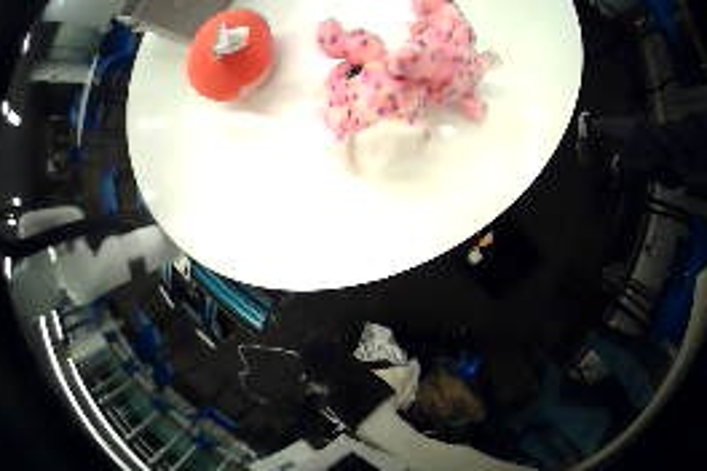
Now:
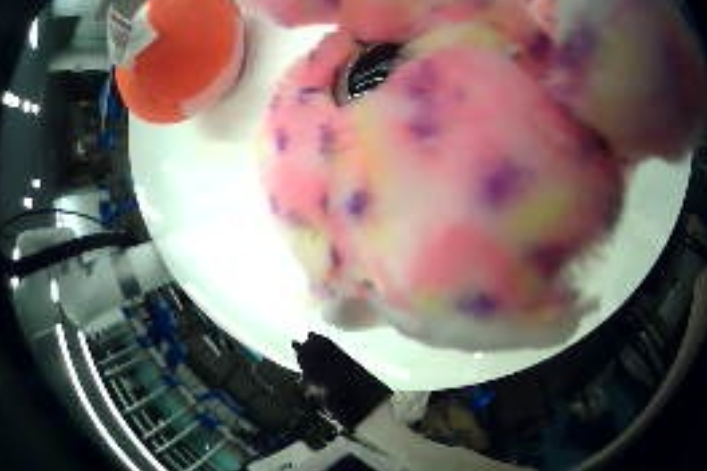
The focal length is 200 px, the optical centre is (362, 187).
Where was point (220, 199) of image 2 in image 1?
[250, 155]
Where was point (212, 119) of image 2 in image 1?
[242, 108]
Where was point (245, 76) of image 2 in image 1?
[273, 76]
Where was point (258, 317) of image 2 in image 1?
[274, 241]
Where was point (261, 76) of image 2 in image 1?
[282, 78]
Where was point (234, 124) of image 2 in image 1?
[265, 105]
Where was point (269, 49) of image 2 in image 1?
[289, 61]
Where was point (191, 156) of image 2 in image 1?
[221, 131]
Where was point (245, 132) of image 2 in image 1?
[274, 109]
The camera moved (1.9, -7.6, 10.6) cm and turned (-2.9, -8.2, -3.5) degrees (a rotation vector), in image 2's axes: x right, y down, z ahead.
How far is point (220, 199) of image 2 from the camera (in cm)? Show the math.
Same point in image 1: (250, 155)
Lens distortion: too large to triangulate
Estimated depth ≈ 16.1 cm
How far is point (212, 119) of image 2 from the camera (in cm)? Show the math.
Same point in image 1: (242, 108)
Lens distortion: too large to triangulate
Estimated depth ≈ 15.5 cm
